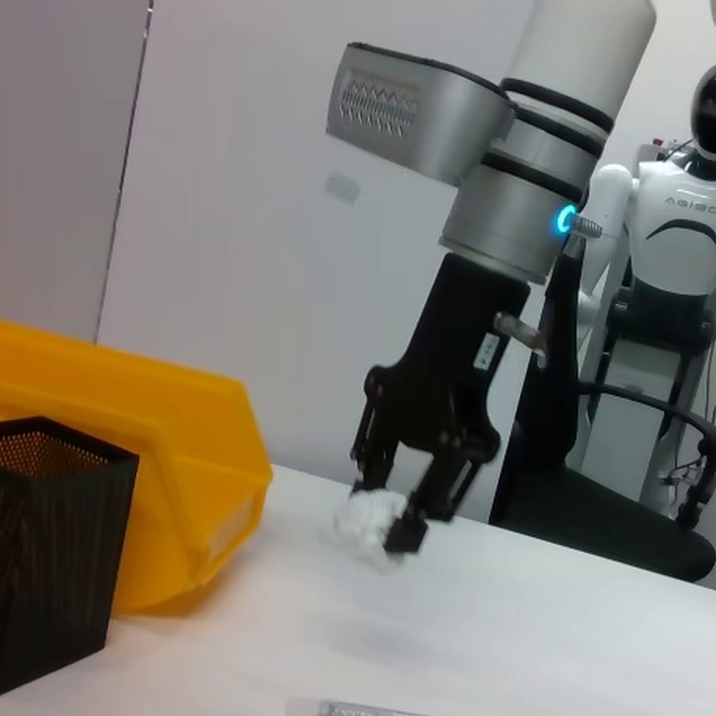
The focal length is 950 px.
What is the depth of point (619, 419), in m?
2.625
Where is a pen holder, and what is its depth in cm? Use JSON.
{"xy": [30, 494], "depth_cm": 43.2}
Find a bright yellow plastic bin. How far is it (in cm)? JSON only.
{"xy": [187, 419], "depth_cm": 65.3}
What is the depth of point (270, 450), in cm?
92.7
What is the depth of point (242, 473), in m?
0.654
